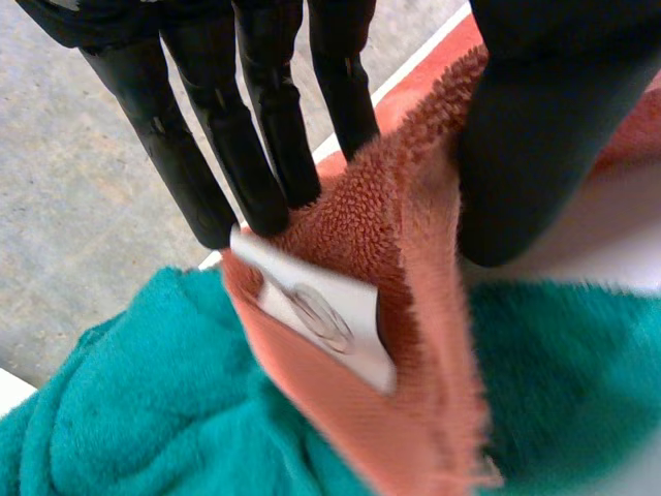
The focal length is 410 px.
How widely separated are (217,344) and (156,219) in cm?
39.2

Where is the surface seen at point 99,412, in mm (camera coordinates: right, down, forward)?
(-126, 88, 218)

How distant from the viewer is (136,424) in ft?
0.679

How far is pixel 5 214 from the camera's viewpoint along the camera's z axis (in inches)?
19.07

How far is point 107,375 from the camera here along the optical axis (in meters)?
0.227

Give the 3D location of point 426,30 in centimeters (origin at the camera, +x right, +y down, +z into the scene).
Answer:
(15.4, -36.0, 65.6)

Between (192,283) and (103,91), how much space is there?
1.231ft

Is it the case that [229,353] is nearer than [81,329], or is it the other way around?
[229,353]

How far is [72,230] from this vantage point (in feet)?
1.682

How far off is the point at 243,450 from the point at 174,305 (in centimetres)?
10.1

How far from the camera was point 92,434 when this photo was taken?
8.42 inches

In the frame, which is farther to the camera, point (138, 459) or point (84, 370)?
point (84, 370)

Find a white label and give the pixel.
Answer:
(321, 311)

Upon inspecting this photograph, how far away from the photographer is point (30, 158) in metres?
0.482

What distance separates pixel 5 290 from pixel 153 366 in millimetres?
421

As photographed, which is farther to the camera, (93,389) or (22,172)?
(22,172)

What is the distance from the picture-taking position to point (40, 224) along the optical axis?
499 mm

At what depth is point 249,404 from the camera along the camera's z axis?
18.5cm
